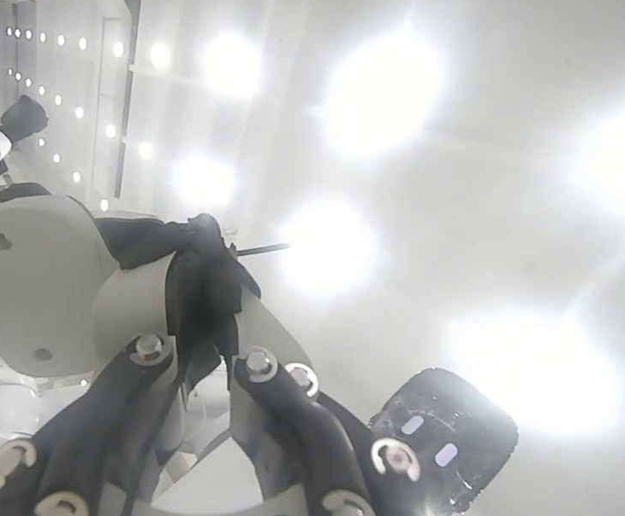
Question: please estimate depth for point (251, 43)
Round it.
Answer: 4.8 m

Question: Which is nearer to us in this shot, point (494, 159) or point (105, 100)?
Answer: point (494, 159)

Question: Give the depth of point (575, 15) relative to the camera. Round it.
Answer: 3.3 m

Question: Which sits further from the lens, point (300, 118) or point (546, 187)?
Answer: point (300, 118)

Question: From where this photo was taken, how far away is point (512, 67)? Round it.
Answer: 3.5 m

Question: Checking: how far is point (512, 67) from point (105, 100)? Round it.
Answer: 5.6 m

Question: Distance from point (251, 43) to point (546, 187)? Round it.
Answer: 3.5 m

